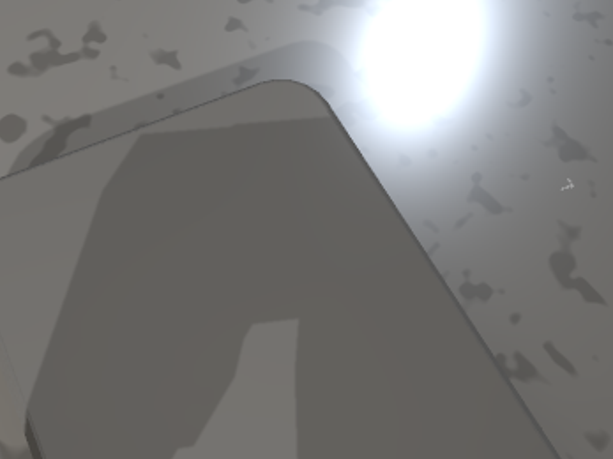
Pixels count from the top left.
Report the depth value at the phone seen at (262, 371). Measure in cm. 9.3
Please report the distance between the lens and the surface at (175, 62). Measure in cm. 12.9
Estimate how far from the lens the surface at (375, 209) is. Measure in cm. 10.8
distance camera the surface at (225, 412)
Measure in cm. 9.0
